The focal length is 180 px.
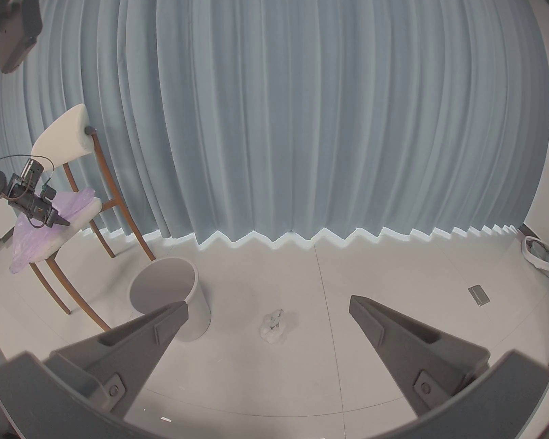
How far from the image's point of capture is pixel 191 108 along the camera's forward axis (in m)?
0.633

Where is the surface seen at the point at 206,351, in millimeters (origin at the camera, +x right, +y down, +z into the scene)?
(-224, 444, 480)

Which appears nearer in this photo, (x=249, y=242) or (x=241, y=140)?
(x=241, y=140)

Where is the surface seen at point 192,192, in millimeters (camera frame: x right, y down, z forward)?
(-388, -126, 783)

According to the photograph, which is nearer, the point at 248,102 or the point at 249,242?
the point at 248,102

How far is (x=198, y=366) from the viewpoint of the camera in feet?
1.429

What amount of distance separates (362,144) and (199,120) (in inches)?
27.87

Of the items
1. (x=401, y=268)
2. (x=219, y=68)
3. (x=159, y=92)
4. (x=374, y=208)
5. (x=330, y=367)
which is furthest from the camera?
(x=374, y=208)

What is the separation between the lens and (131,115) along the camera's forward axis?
561mm

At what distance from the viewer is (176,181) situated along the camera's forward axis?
82.0 centimetres

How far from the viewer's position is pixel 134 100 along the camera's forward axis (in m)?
0.528

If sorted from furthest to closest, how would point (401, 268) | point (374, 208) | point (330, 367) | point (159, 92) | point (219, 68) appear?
point (374, 208) > point (401, 268) > point (159, 92) > point (219, 68) > point (330, 367)

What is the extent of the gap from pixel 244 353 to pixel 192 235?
0.743 metres

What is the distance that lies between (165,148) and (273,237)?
69.5cm

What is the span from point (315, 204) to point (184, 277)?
0.636 meters

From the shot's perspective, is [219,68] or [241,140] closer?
[219,68]

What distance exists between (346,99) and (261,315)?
2.978 feet

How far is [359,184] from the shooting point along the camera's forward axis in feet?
2.391

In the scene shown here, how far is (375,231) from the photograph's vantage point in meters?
0.908

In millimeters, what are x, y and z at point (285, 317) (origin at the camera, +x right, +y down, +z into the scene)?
(42, 358, 596)

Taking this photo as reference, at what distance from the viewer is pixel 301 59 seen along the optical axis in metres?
0.512

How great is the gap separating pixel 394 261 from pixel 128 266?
1412mm

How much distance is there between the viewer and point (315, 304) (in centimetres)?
63.4
